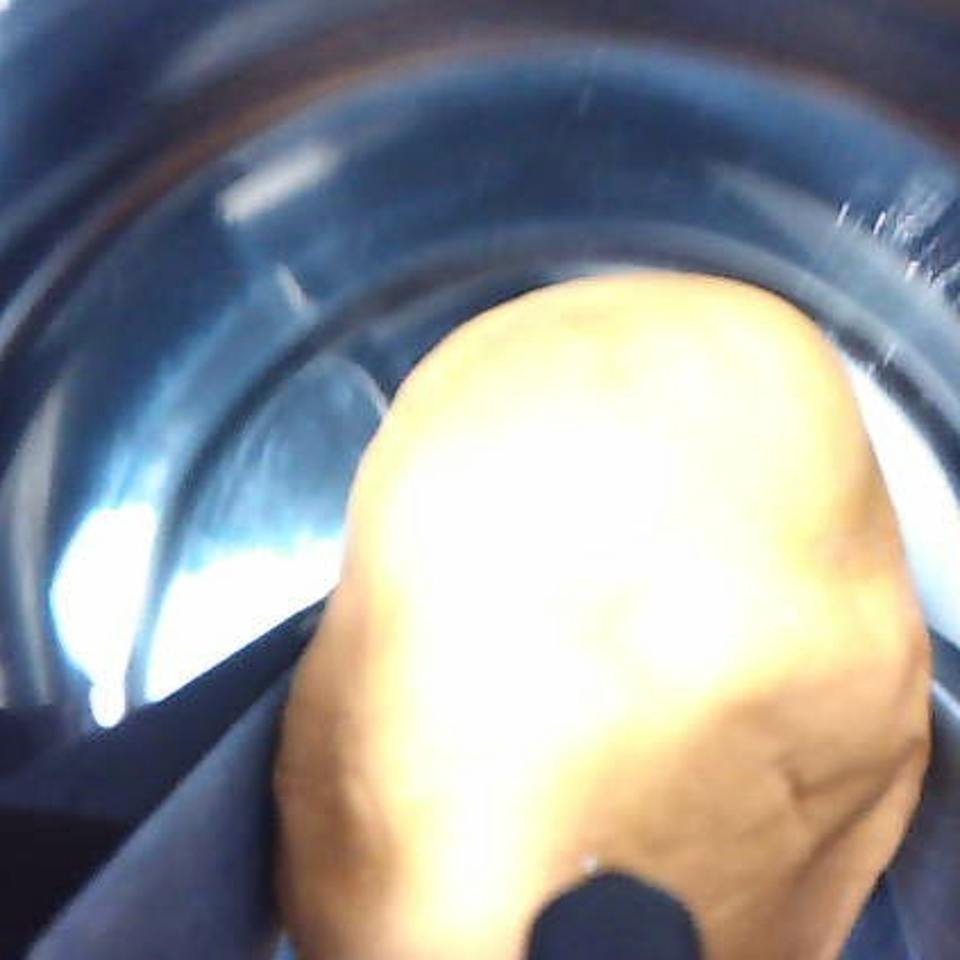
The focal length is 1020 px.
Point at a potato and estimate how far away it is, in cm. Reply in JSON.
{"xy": [613, 645], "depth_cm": 7.7}
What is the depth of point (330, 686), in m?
0.087
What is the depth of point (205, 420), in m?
0.155
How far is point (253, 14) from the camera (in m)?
0.122
